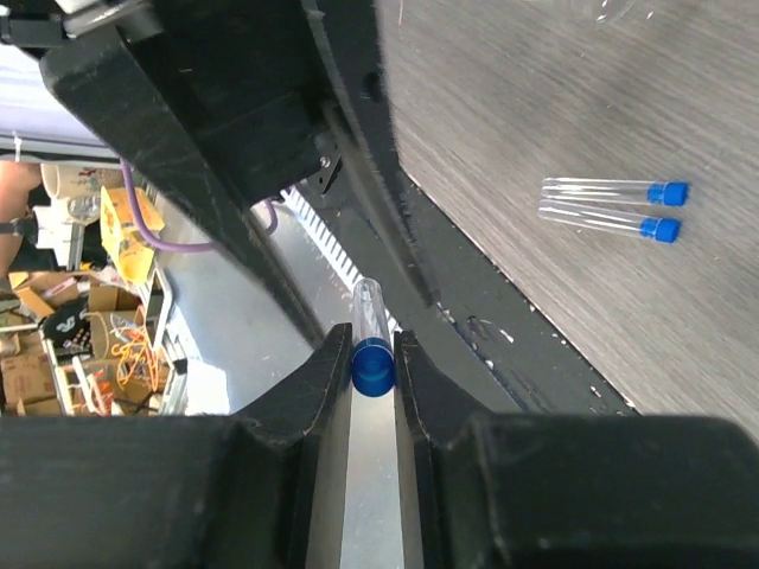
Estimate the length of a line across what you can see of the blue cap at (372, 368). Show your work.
Physical span: about 1.7 cm
Opposite edges: (372, 338), (372, 396)
Span in pixels = 396 - 338 = 58 px
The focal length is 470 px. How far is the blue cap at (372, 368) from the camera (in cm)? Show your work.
Distance from the camera = focal length * physical span / span in pixels = 470 * 1.7 / 58 = 13.8 cm
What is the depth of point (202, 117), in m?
0.13
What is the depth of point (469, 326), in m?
0.36
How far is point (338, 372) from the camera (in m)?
0.10
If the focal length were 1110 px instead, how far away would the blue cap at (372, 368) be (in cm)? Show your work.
Distance from the camera = focal length * physical span / span in pixels = 1110 * 1.7 / 58 = 32.5 cm
